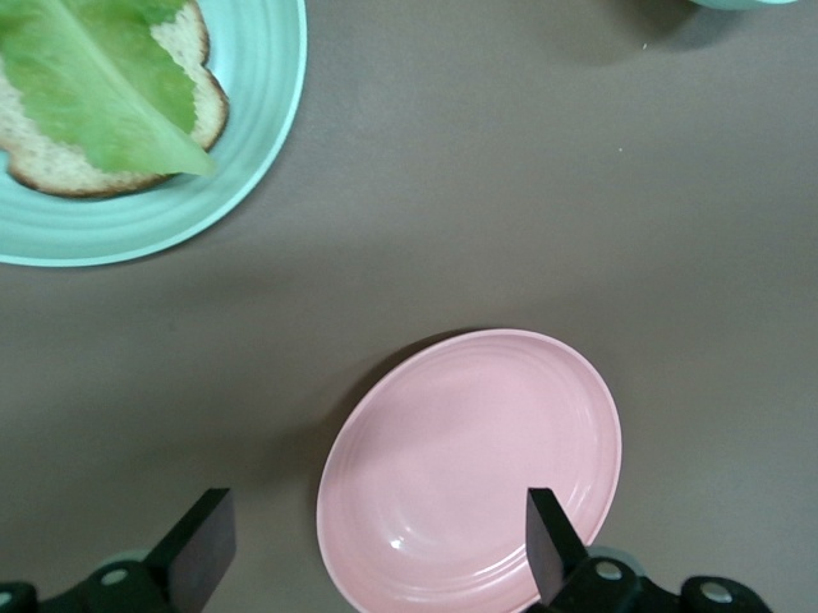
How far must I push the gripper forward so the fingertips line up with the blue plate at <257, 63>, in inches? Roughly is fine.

about 3 in

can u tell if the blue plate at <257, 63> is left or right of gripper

left

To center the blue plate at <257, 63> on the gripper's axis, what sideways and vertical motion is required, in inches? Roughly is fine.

left 2 in and up 7 in

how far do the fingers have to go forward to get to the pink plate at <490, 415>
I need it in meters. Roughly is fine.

about 0.14 m

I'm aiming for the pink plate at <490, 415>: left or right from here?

right

